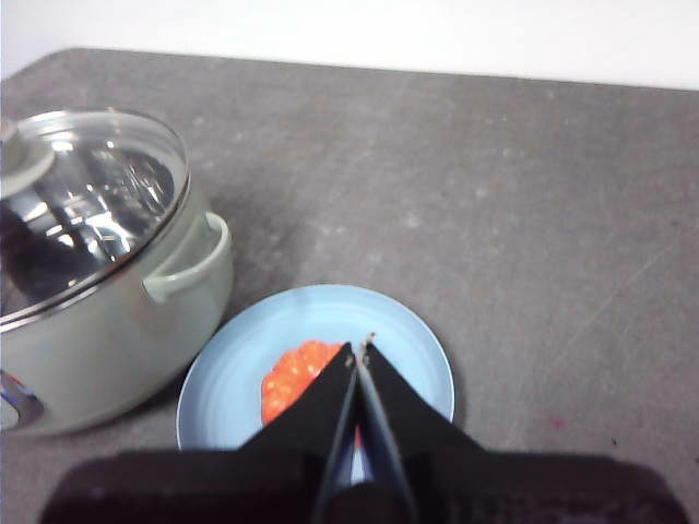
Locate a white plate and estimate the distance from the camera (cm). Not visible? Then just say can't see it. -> can't see it
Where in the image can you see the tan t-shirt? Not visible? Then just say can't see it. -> can't see it
